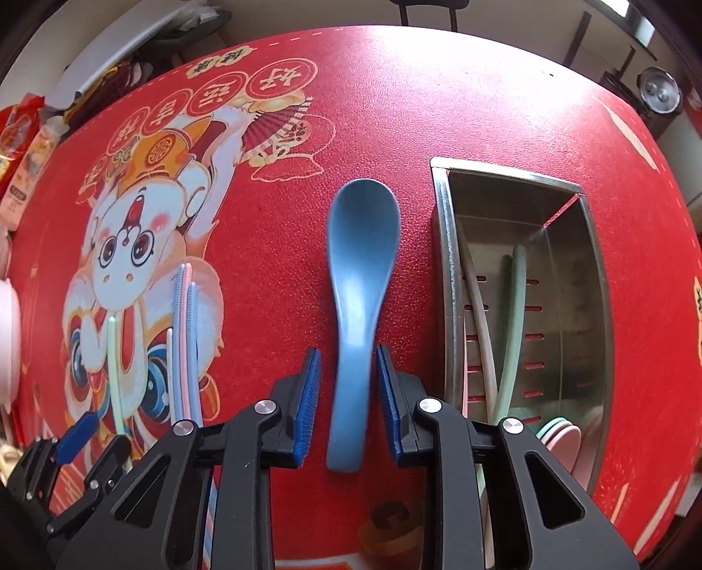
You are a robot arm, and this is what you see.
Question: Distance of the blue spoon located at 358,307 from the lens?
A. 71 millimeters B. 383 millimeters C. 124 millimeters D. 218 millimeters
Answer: C

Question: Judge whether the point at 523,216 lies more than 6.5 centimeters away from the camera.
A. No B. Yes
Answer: B

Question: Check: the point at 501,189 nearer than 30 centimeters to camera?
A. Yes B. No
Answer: A

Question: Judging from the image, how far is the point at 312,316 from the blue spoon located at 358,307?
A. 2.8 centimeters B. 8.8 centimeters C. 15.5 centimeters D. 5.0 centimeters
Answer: A

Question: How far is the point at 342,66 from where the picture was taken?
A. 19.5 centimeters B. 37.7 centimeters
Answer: A

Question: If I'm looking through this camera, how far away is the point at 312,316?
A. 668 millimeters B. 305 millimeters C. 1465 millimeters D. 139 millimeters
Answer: D

